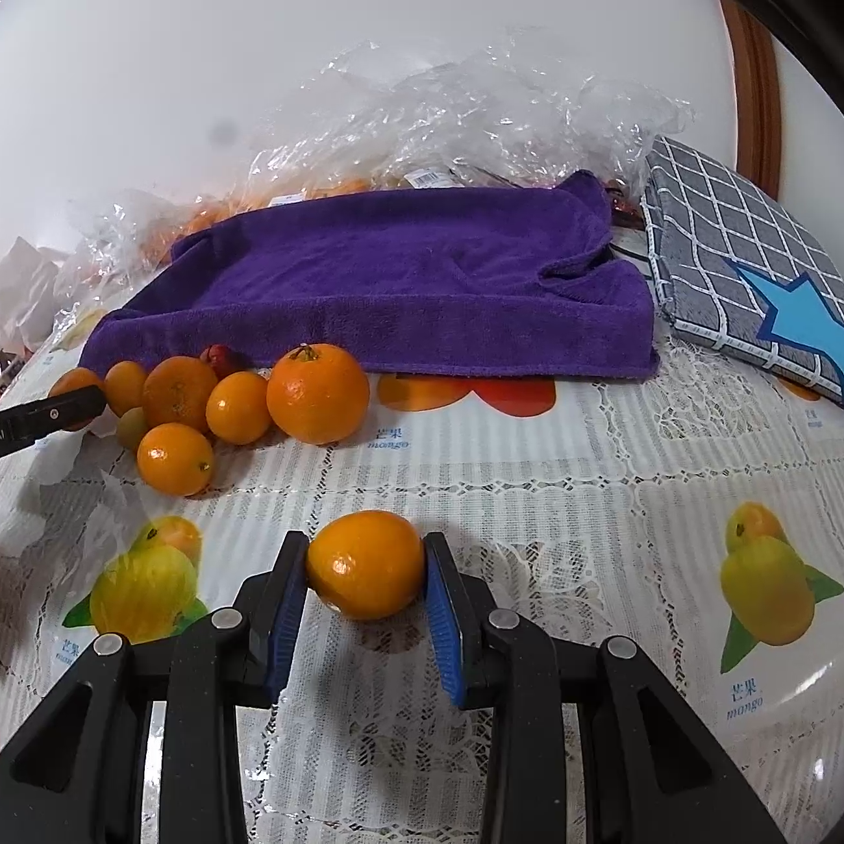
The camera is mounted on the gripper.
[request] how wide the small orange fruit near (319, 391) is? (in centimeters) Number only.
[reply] 4.2
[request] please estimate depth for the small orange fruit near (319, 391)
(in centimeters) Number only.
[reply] 15.2
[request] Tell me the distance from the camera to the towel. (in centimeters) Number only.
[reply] 22.1
